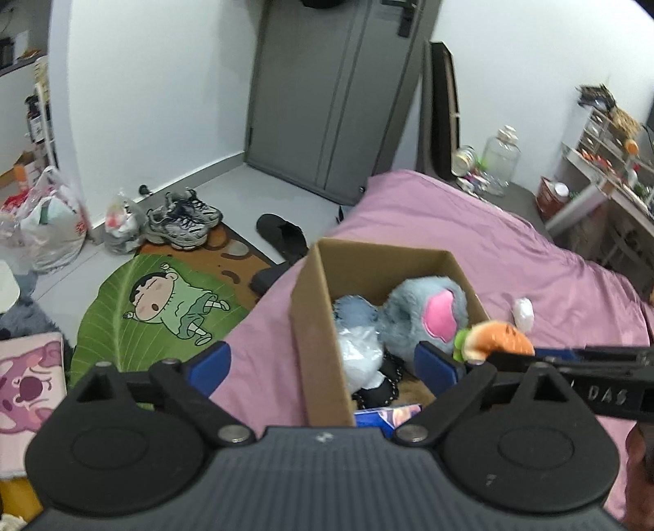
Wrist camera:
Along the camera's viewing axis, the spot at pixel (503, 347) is 171 millimetres out.
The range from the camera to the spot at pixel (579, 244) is 818 millimetres.
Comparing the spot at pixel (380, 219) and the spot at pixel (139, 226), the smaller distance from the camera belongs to the spot at pixel (380, 219).
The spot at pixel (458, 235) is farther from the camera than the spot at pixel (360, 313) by 193 millimetres.
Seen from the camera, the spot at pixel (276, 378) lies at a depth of 272 millimetres.
